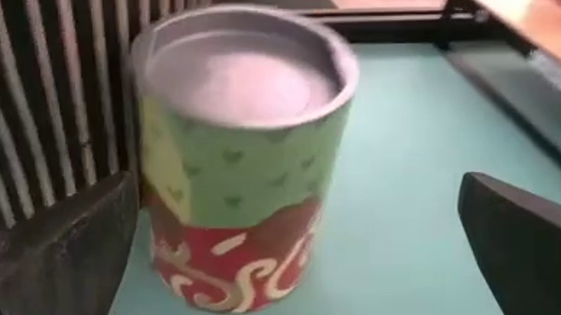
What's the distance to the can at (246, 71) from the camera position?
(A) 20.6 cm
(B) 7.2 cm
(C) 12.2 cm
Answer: C
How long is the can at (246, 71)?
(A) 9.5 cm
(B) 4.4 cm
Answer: A
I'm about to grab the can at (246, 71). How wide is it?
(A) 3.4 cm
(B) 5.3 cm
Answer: B
